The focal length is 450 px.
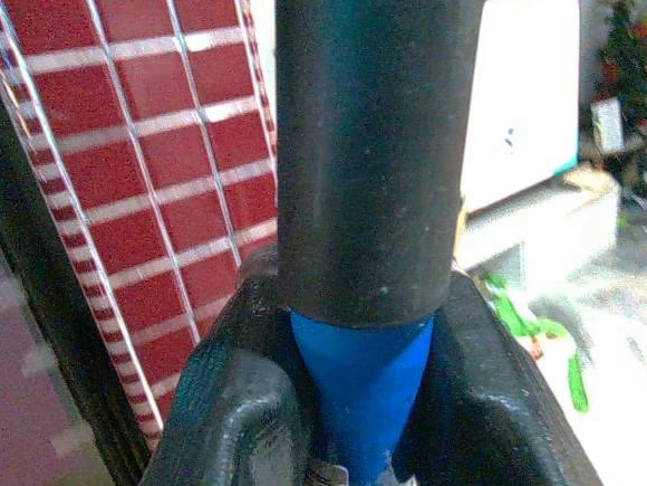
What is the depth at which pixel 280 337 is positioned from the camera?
0.06m

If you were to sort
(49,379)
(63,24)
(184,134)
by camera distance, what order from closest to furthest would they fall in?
(63,24), (184,134), (49,379)

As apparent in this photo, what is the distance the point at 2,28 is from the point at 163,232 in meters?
0.16

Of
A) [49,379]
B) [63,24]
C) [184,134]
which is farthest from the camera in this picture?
[49,379]

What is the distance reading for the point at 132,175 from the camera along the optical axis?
0.32m

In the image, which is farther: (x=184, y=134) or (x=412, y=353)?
(x=184, y=134)

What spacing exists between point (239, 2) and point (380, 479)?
34.5 centimetres

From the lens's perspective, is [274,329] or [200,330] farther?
[200,330]

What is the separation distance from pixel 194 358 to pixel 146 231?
0.972ft

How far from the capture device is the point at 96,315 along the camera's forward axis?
0.33 m

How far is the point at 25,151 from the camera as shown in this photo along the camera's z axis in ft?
0.93

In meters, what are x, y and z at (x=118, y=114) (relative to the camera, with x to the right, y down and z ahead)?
(-0.141, -0.089, 0.306)

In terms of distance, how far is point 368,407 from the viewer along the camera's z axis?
0.203ft

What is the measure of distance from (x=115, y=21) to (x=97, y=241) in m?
0.15

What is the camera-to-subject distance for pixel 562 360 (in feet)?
2.74

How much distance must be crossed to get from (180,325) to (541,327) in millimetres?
727

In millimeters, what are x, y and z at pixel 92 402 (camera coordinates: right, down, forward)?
(-375, 258, 721)

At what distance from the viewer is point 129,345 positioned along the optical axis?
34.7 centimetres

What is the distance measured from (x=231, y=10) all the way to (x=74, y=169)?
0.527ft

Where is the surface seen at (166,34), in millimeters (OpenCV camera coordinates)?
(-109, -146, 309)

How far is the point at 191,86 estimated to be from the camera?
32.7 centimetres

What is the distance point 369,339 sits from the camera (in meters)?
0.06

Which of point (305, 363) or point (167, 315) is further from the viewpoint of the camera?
point (167, 315)
